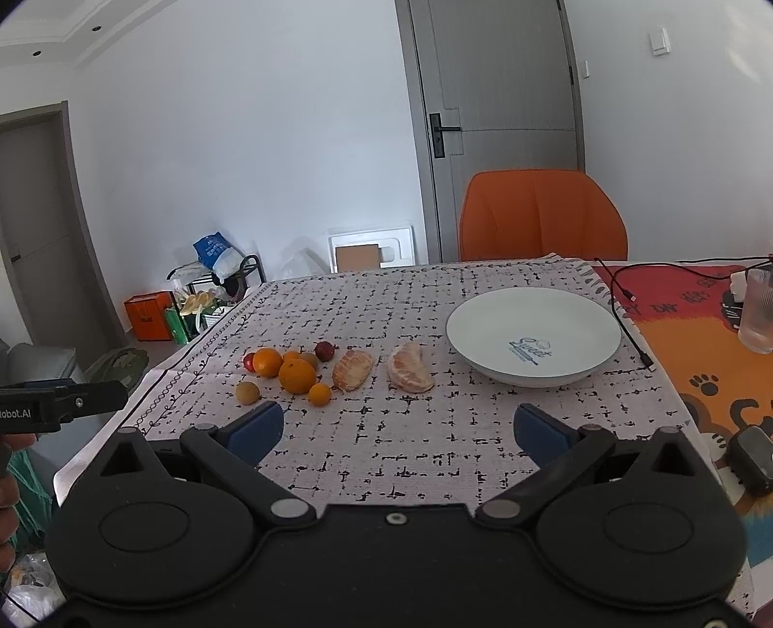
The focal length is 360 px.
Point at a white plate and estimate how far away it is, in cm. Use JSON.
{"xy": [524, 336], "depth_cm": 43.3}
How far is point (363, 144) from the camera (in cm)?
172.9
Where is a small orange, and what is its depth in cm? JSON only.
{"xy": [320, 393], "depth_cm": 37.3}
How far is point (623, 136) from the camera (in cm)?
112.9
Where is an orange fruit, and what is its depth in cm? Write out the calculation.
Pixel: (296, 374)
Endpoints: (282, 365), (310, 388)
Span in the image = √((310 - 282)² + (388 - 365)²) = 36 px
Actual span ≈ 4.1 cm
Depth = focal length · actual span / span in the image = 360 · 4.1 / 36 = 41.0 cm
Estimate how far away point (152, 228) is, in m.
2.046
